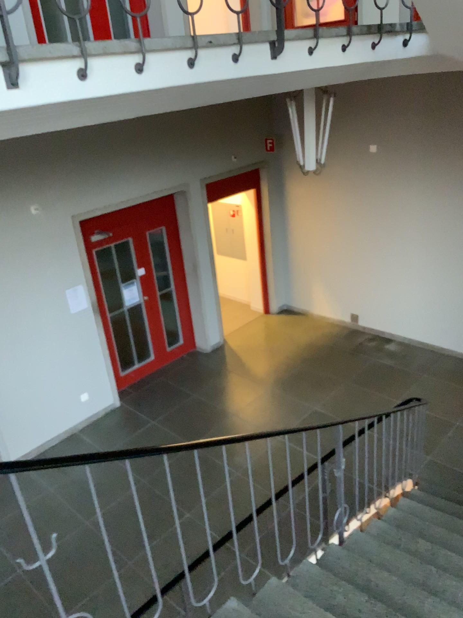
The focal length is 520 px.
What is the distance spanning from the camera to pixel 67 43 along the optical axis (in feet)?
6.50

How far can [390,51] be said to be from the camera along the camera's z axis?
3242mm

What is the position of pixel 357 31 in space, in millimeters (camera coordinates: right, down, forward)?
(762, -1629, 3113)

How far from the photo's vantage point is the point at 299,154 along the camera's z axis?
493cm

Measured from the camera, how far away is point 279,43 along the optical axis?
2.74 m

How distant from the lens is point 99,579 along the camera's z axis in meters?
4.08

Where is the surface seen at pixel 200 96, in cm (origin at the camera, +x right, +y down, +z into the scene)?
(-16, -107, 269)

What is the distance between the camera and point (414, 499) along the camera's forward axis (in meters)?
4.16

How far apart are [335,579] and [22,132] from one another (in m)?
2.73

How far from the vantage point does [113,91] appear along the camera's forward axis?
2.19 meters

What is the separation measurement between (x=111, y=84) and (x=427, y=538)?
11.1 ft

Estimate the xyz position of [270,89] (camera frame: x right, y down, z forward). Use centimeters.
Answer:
(23, -125, 304)

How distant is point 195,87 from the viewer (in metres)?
2.51

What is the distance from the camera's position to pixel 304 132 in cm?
478
